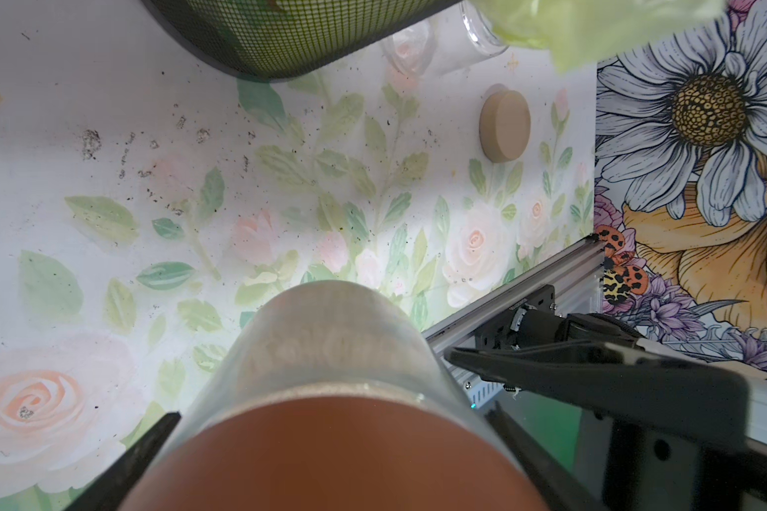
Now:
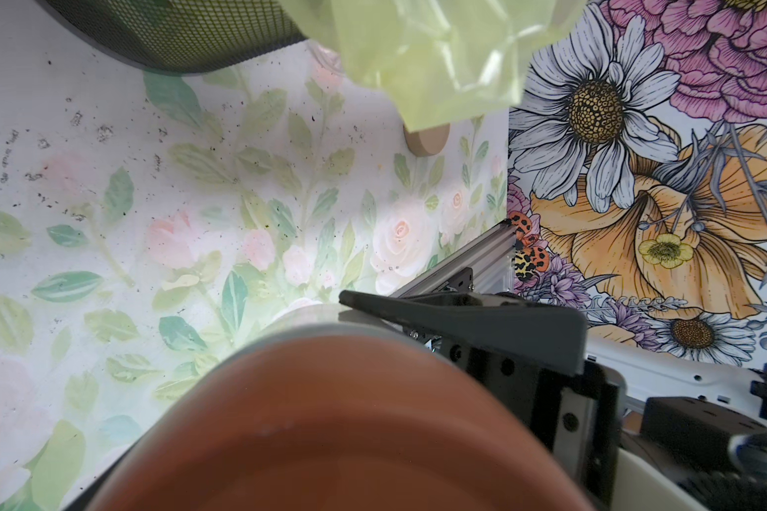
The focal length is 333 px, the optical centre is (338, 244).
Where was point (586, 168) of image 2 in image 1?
[697, 175]
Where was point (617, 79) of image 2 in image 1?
[737, 71]
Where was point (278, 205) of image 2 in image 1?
[352, 208]
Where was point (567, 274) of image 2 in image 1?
[672, 298]
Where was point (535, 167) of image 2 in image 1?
[629, 175]
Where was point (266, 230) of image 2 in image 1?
[340, 232]
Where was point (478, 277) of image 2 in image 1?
[560, 296]
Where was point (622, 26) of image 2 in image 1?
[742, 11]
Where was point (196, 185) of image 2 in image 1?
[278, 185]
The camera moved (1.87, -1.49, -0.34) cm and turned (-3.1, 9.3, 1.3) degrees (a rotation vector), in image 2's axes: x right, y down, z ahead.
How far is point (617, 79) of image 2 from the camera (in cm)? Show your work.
In image 1: (737, 71)
Lens distortion: small, but non-square pixels can throw off triangulation
Depth by eye ≈ 55.8 cm
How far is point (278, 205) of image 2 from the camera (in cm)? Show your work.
In image 1: (352, 208)
Lens distortion: small
Without the rotation = (352, 208) rotated by (3.1, -9.3, -1.3) degrees = (297, 190)
Disparity in x = 297 - 278 = 19 px
Pixels from centre = 297 - 338 = -41 px
Depth = (focal length × move right - pixels from centre × move ahead) / disparity = (333 × 1.87 - (-41) × (-0.34)) / 19 = (622.71 - 13.94) / 19 = 608.77 / 19 = 32.0 cm
